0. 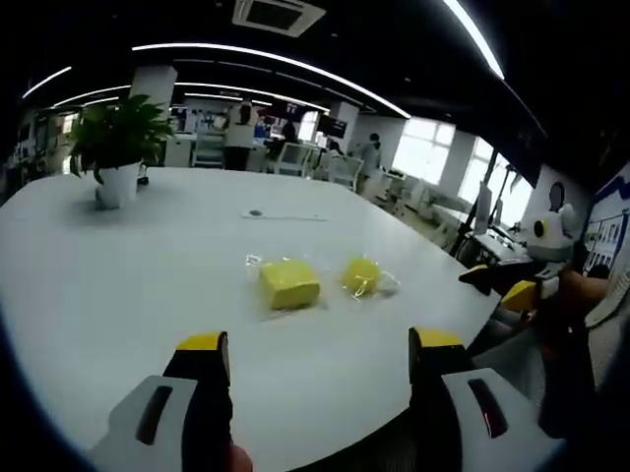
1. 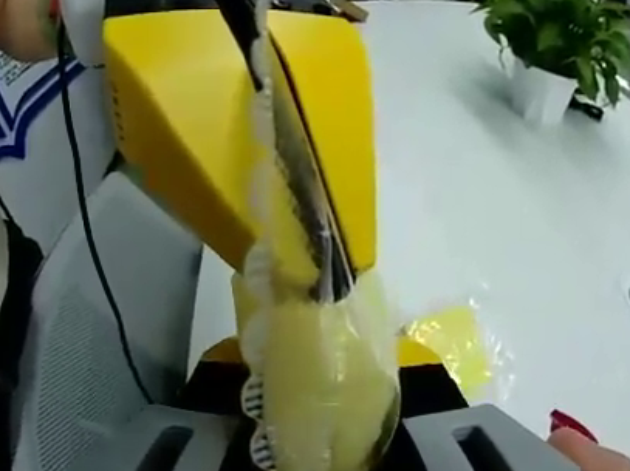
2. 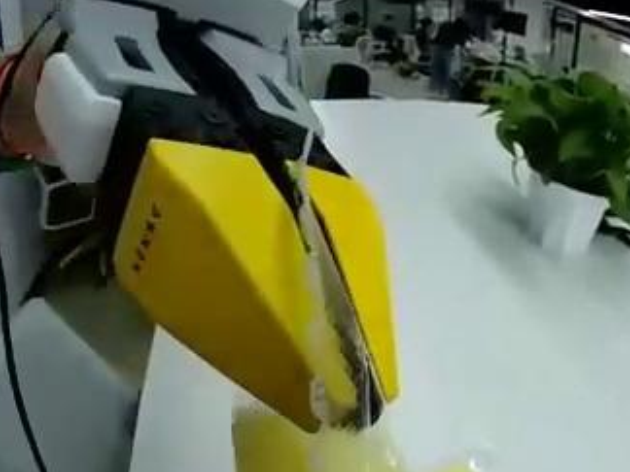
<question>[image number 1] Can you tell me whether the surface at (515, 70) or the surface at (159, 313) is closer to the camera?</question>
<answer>surface at (159, 313)</answer>
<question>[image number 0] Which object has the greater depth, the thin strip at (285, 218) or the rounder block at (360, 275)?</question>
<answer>thin strip</answer>
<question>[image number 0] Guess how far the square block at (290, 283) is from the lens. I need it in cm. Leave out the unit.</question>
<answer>31.2</answer>
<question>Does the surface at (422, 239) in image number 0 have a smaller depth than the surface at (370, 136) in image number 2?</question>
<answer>Yes</answer>
